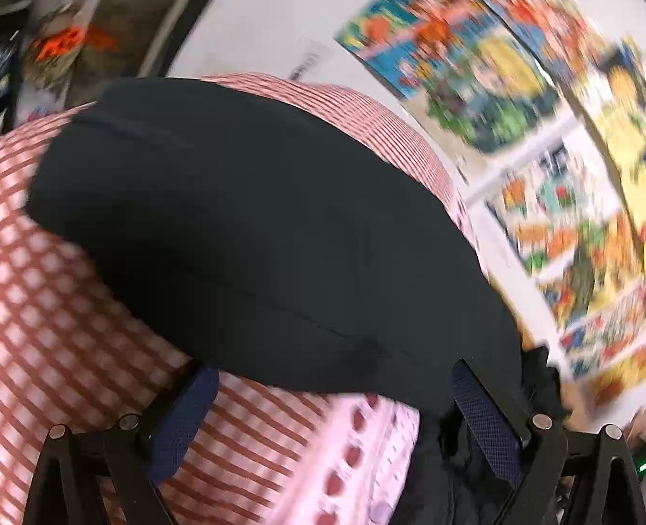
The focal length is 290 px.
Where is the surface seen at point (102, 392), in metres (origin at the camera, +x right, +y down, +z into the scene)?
(-0.067, 0.037, 0.063)

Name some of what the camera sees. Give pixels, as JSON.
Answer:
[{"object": "red checked cover", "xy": [30, 327]}]

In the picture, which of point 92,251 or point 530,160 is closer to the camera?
point 92,251

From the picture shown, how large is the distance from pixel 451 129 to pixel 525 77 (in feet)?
0.807

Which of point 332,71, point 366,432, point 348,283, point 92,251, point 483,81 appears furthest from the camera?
point 332,71

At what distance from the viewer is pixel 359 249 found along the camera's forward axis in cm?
15.0

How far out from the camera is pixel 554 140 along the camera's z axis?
501mm

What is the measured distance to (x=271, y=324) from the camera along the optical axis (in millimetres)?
106

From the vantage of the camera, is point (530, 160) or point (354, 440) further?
point (530, 160)

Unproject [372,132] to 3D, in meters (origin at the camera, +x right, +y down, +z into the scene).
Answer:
(0.042, -0.114, 0.237)

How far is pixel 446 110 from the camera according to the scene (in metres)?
0.583

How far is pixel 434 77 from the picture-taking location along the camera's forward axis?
0.554 meters

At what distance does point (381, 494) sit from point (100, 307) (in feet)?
0.631

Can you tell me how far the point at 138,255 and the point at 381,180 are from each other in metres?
0.149

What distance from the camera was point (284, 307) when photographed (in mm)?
111

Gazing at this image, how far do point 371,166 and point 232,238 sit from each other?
11.2cm

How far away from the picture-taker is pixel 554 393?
42.2cm

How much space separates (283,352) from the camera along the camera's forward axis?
0.361ft
